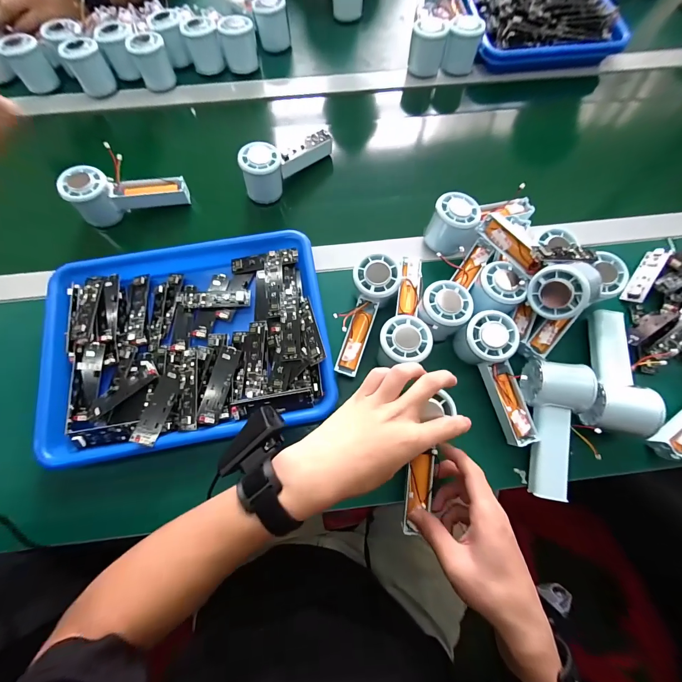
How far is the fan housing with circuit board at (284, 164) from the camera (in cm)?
47.3
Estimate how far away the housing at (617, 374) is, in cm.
37.1
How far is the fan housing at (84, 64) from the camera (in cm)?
52.4
